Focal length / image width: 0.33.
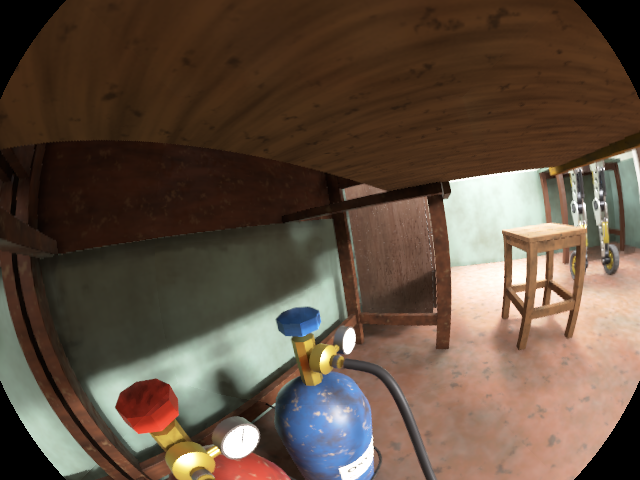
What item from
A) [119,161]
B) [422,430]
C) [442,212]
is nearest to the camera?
[119,161]

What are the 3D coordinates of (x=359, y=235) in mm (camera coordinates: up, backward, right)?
(25, -1171, 222)

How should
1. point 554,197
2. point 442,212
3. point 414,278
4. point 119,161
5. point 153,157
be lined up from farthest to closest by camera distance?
point 554,197 > point 414,278 > point 442,212 > point 153,157 > point 119,161

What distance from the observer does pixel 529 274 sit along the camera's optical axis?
0.465 metres

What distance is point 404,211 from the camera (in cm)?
101.6

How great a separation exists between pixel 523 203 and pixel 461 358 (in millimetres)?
1798

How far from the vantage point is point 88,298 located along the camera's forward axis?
220 millimetres

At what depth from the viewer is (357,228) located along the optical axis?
46.16 inches

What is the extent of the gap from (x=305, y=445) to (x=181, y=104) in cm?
31.7

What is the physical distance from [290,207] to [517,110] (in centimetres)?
66.4

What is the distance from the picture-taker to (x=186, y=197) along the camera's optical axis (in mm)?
400

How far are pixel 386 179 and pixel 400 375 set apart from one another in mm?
704

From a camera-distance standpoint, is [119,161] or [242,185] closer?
[119,161]

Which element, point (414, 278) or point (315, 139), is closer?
point (315, 139)

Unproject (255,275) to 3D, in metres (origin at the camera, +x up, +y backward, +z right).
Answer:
(-0.107, -0.611, -0.195)

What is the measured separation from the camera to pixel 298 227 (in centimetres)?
80.9

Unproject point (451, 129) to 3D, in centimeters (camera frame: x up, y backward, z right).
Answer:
(9.4, -13.7, 11.1)

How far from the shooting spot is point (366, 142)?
6.43 inches

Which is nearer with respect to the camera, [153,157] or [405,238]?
[153,157]

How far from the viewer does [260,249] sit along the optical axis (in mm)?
640

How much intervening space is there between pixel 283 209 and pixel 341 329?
503 mm

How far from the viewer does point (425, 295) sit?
1000 mm

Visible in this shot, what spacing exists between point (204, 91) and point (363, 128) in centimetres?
10.8
